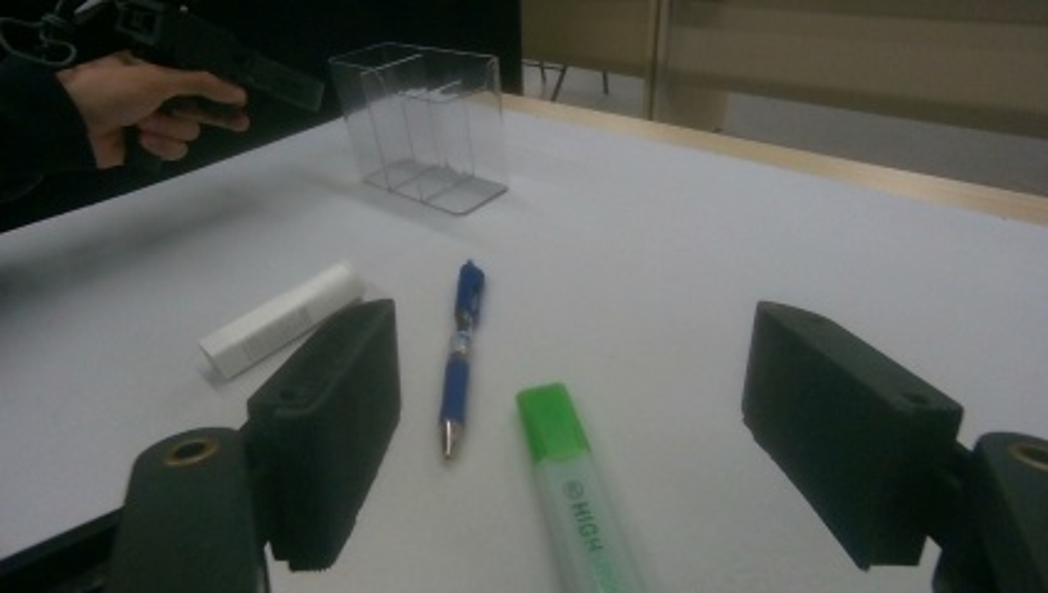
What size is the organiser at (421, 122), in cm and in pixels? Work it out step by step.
Actual size ≈ 12.4 cm
Edge pixels: (414, 46), (421, 202)
Size in pixels = √((421 − 414)² + (202 − 46)²) = 156 px
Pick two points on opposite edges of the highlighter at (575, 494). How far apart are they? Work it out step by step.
Actual size ≈ 2.4 cm
Edge pixels: (541, 508), (601, 484)
Size in pixels = √((601 − 541)² + (508 − 484)²) = 65 px
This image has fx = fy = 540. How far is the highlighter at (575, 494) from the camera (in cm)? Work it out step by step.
Distance = focal length × actual size ÷ size in pixels = 540 × 2.4 ÷ 65 = 19.9 cm
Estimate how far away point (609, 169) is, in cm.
45.3
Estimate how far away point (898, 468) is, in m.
0.063
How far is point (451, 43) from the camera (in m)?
1.370
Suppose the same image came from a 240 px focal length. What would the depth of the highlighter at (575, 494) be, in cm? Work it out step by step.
Distance = focal length × actual size ÷ size in pixels = 240 × 2.4 ÷ 65 = 8.9 cm
